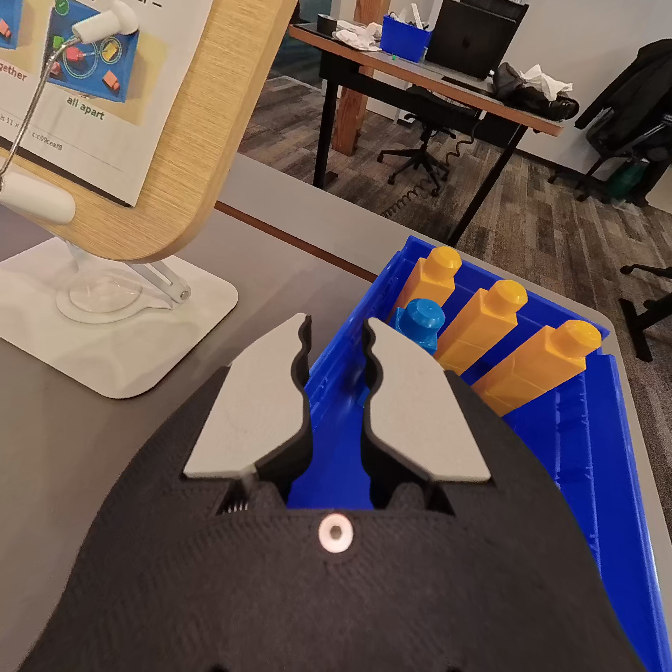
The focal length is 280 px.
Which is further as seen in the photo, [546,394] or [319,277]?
[319,277]

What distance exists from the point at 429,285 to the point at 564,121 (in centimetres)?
440.6

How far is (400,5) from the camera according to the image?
270.9cm

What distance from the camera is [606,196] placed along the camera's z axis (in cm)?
315.7

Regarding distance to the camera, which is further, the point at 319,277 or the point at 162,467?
the point at 319,277

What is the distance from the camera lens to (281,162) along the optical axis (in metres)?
2.21

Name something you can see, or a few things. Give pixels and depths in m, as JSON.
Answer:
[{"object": "dark coat", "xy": [632, 94], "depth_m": 2.508}, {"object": "long wooden desk", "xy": [429, 78], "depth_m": 1.140}, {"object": "closed laptop", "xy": [469, 40], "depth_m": 1.256}, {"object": "rolling office chair", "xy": [421, 152], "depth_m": 2.349}, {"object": "small blue tub", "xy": [403, 38], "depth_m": 1.235}, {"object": "wood-look stand", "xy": [203, 120], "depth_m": 0.123}]

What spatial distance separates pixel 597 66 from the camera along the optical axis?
2.77m

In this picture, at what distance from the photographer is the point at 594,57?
9.005ft

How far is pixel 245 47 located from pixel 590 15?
4447 millimetres

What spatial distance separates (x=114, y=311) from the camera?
0.28 metres

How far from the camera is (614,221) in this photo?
9.448ft

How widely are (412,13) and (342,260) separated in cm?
155.1

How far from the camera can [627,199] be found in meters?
3.10

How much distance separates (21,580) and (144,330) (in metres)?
0.19

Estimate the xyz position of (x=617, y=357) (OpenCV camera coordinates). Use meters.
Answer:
(0.405, 0.031, 0.405)

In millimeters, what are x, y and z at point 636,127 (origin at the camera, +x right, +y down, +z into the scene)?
(2759, -1908, 2586)
